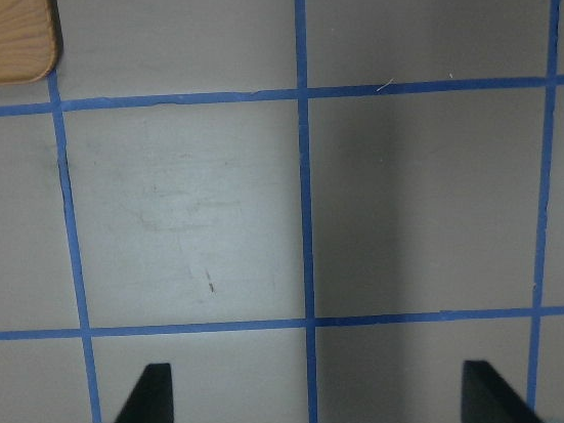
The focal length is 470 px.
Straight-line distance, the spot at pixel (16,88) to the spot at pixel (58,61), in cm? 5.0 centimeters.
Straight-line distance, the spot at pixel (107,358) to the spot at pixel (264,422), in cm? 18.6 centimeters.
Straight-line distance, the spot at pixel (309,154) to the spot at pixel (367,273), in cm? 14.0 centimeters.
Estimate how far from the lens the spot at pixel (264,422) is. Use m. 0.535 meters.
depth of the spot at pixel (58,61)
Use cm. 44.9 centimeters.
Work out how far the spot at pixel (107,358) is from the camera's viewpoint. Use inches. 20.3 inches.
